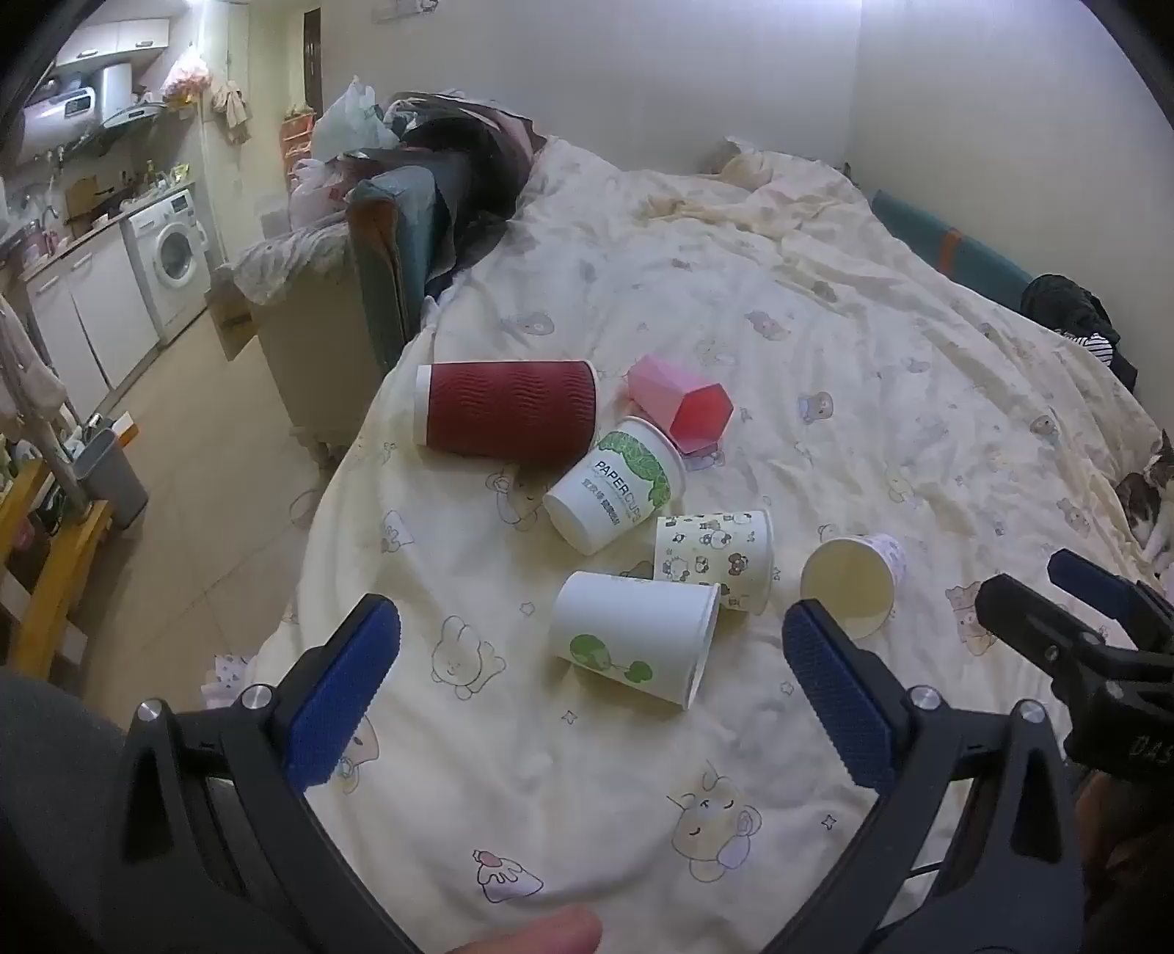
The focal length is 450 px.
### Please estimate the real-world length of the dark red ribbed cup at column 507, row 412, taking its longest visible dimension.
Approx. 12.7 cm.

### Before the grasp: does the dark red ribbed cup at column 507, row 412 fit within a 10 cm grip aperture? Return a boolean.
True

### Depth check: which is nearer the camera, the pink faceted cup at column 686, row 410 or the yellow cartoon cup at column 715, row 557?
The yellow cartoon cup.

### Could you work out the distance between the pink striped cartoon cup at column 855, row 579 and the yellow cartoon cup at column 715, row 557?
Approx. 9.9 cm.

